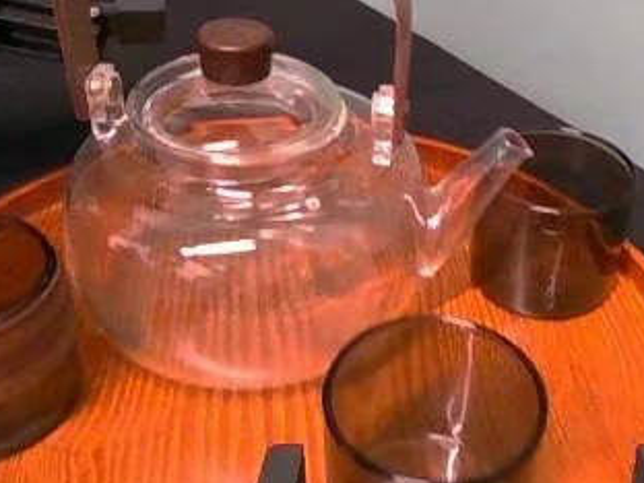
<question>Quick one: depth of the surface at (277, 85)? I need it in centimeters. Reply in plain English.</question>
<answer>The distance from the camera to the surface at (277, 85) is 30.5 cm.</answer>
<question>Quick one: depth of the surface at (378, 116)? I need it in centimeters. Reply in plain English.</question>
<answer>The distance from the camera to the surface at (378, 116) is 29.7 cm.</answer>
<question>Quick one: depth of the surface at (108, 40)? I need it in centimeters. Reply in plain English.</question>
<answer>The distance from the camera to the surface at (108, 40) is 34.3 cm.</answer>
